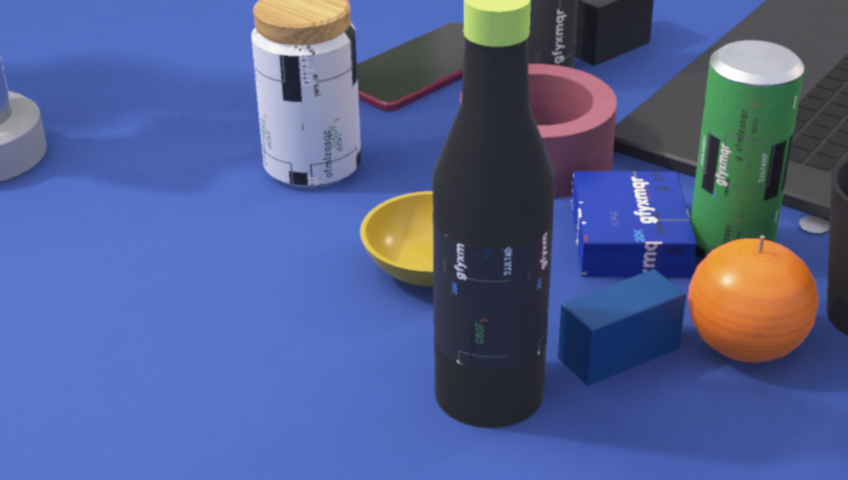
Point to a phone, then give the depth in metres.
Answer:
[413,69], 1.024 metres

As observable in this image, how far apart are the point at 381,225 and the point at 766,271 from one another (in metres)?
0.245

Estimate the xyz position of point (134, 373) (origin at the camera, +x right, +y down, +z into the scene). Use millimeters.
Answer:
(-162, 75, 733)

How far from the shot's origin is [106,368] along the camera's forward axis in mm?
737

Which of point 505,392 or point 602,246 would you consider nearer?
point 505,392

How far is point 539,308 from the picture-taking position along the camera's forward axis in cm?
66.2

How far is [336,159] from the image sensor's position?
88.2 centimetres

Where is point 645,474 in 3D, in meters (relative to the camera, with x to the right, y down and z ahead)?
(0.112, 0.119, 0.661)

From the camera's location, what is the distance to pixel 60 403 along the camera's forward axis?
2.336 ft

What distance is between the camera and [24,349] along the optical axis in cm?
75.2

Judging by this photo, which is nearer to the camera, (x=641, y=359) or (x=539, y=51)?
(x=641, y=359)

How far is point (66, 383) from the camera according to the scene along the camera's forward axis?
0.726 metres

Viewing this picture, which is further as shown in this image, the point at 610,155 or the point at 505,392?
the point at 610,155

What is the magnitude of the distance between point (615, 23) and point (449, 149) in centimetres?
45.7

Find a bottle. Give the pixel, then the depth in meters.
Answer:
[492, 231], 0.622 meters

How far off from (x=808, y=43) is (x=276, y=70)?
454 mm

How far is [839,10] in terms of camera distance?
109.8cm

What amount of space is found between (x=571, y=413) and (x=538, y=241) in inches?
4.53

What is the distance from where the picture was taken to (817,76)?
998mm
